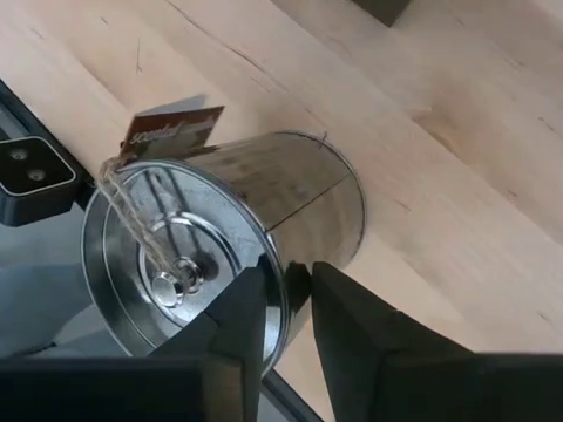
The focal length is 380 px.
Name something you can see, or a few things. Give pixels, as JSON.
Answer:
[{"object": "twine-tied paper tag", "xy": [170, 127]}]

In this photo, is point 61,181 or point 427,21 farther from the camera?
point 61,181

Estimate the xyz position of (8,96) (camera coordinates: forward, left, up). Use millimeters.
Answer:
(260, 196, 82)

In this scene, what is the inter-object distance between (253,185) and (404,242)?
93 mm

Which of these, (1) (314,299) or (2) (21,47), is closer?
(1) (314,299)

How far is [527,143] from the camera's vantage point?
143 mm

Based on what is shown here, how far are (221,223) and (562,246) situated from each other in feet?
0.42

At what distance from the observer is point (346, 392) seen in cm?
8.0

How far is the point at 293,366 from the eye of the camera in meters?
0.22

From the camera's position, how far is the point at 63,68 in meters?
0.23

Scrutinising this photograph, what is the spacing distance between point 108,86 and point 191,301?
16.6 cm

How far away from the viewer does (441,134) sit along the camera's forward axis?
154mm

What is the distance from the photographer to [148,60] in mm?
202

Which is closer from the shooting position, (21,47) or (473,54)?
(473,54)

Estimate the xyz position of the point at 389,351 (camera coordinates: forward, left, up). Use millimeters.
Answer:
(62, -17, -23)

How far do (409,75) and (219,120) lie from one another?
0.09 m

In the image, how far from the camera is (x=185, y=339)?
0.06 metres

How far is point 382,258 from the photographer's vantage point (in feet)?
0.58
